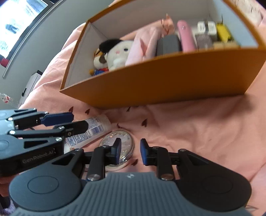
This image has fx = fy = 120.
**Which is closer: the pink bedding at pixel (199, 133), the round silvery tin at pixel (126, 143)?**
I'd say the pink bedding.

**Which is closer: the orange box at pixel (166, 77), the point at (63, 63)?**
I'd say the orange box at pixel (166, 77).

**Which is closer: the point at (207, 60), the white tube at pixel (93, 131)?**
I'd say the point at (207, 60).

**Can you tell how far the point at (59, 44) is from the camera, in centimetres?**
Maybe 108.2cm.

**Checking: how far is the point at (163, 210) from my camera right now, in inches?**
1.4in or so.

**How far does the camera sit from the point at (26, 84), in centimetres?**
Depth: 96.1cm.

